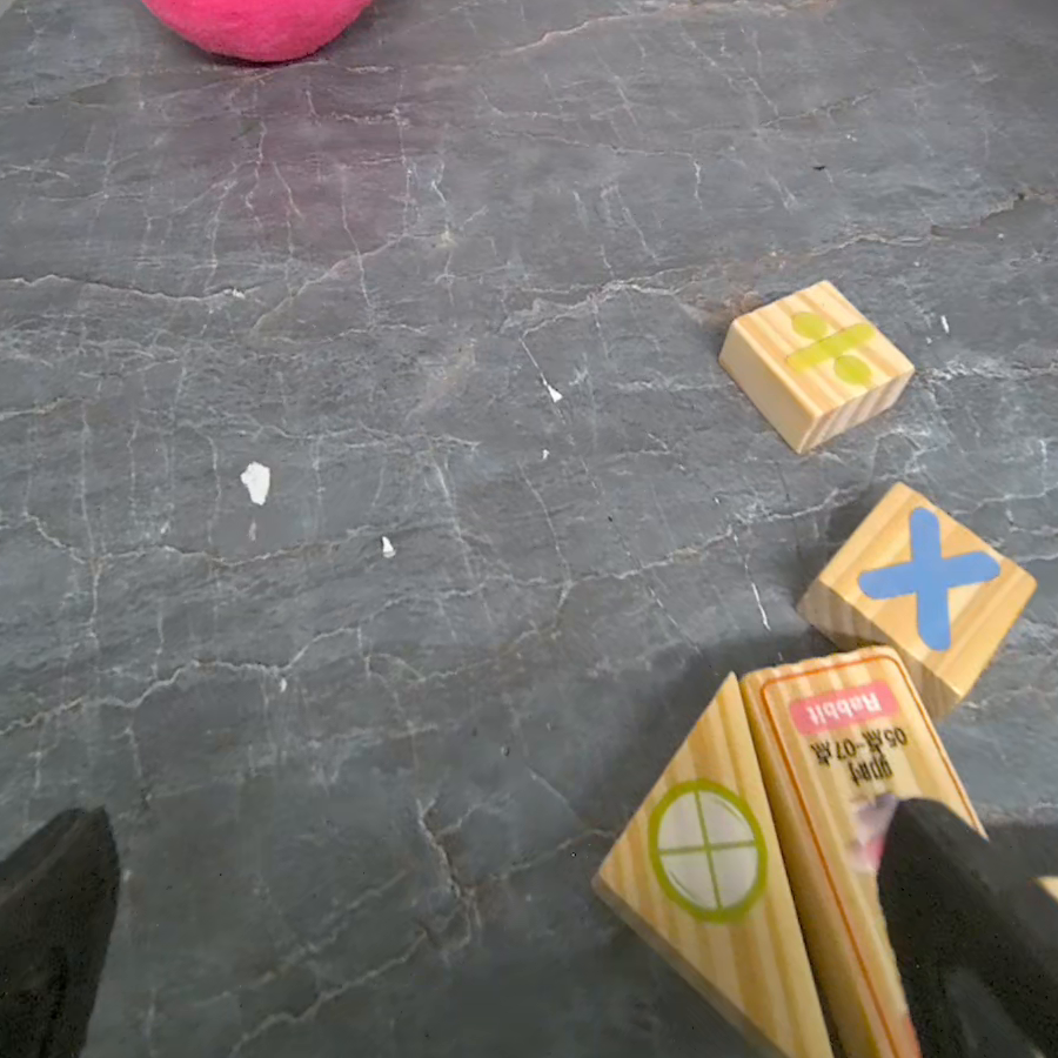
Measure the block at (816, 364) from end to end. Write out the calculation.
True size: about 3.3 cm
Endpoints: (767, 305), (864, 421)
Size in pixels = sqrt((864 - 767)^2 + (421 - 305)^2) = 151 px
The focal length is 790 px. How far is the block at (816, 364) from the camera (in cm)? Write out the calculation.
Depth = focal length * true size / size in pixels = 790 * 3.3 / 151 = 17.3 cm
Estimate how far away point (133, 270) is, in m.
0.216
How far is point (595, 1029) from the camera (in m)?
0.120
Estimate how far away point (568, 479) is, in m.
0.177
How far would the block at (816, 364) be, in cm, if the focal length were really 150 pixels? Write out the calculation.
Depth = focal length * true size / size in pixels = 150 * 3.3 / 151 = 3.3 cm
